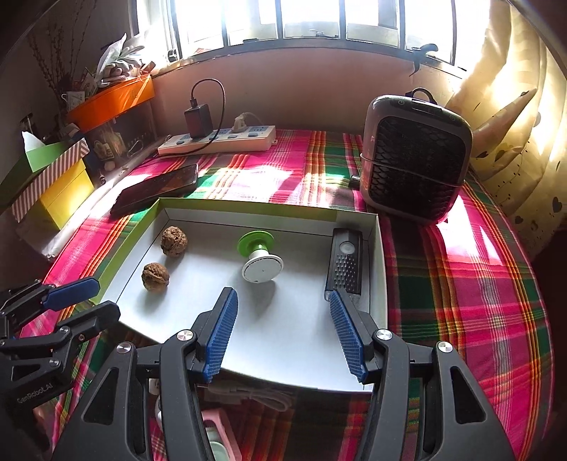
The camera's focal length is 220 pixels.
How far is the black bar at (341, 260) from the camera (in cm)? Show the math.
True size ≈ 2.6 cm
Endpoints: (330, 259), (362, 263)
Size in pixels = √((362 - 330)² + (263 - 259)²) = 32 px
Distance = focal length × true size / size in pixels = 220 × 2.6 / 32 = 17.9 cm
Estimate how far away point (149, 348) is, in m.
0.068
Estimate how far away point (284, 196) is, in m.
0.266
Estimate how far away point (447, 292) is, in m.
0.158
